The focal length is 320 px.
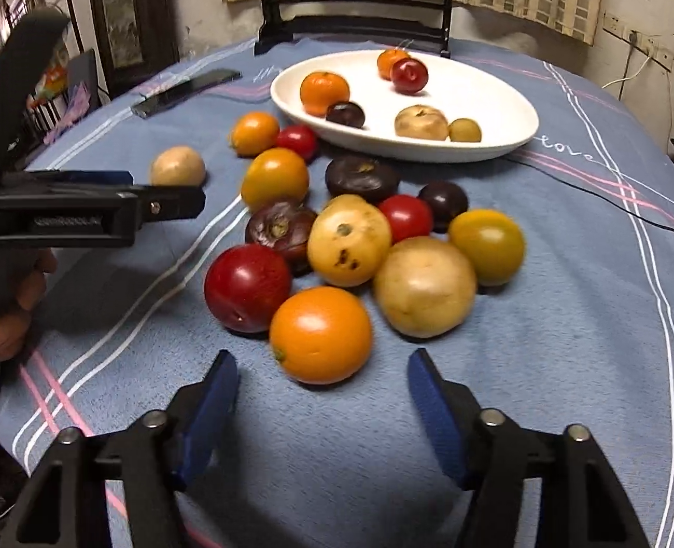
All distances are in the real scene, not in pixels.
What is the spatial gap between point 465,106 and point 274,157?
0.231 meters

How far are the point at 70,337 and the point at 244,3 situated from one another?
1.519 m

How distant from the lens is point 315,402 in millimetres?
119

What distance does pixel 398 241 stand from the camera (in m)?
0.153

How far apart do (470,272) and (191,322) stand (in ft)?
0.432

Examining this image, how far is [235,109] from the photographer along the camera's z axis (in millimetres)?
300

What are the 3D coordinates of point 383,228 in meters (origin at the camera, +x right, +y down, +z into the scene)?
(0.020, -0.020, 0.137)

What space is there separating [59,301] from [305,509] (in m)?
0.188

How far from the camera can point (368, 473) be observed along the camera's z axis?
0.101 m

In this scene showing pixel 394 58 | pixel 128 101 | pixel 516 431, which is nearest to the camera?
pixel 516 431

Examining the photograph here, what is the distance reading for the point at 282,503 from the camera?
0.093 m

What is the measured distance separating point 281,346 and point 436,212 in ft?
0.366

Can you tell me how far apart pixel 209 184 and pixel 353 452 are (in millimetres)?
199

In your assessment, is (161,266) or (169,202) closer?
(169,202)

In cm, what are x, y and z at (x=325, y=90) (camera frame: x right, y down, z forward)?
(-0.8, -15.6, 23.9)

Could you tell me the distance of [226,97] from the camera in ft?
1.067

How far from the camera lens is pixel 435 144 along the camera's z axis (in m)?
0.181

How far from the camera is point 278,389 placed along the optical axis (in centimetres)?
12.3

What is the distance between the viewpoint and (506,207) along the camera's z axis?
18.6 cm

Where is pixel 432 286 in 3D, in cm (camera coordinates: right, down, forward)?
(3.7, 0.5, 12.1)

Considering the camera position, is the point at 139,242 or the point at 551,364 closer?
the point at 551,364

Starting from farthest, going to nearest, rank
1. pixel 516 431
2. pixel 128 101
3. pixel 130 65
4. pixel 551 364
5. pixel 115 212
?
1. pixel 130 65
2. pixel 128 101
3. pixel 551 364
4. pixel 115 212
5. pixel 516 431

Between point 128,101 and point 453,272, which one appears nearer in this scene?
point 453,272
